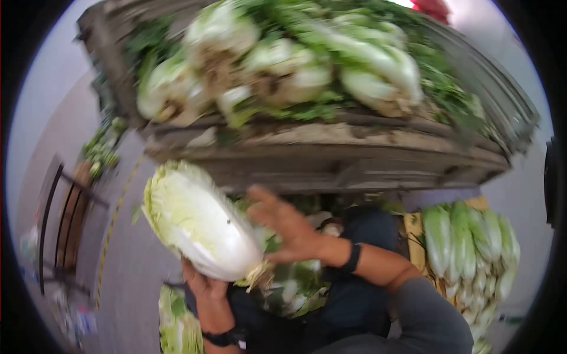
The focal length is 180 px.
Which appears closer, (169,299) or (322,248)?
(322,248)

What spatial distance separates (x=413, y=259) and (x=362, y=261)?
1.263 ft

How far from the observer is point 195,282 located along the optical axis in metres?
0.25

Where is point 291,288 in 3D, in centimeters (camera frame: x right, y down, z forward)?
(3.4, 45.2, 67.7)

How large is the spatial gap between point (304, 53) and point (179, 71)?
0.721 feet

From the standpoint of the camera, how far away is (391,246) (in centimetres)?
105.6

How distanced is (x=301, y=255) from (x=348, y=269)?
99 millimetres

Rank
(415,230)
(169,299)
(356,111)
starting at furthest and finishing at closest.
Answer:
(169,299) → (415,230) → (356,111)

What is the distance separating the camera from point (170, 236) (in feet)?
0.81

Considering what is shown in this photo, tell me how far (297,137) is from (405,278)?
34.1cm

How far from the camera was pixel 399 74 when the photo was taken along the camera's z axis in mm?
225

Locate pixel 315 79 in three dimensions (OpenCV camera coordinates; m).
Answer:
(0.056, -0.182, 0.278)

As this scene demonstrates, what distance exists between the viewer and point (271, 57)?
0.24 metres

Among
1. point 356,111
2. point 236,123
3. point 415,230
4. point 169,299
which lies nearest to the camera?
point 236,123

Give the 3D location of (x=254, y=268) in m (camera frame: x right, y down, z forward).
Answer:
(-0.042, 0.127, 0.244)

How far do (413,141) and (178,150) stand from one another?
1.647ft

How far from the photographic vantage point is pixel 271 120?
33.3 centimetres

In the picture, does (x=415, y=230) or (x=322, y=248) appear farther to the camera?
(x=415, y=230)

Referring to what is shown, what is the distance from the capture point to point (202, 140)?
316 mm

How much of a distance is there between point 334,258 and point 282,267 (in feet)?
1.60

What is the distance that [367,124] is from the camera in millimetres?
324

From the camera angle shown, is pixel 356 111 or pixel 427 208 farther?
pixel 427 208

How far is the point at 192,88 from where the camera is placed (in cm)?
24.5
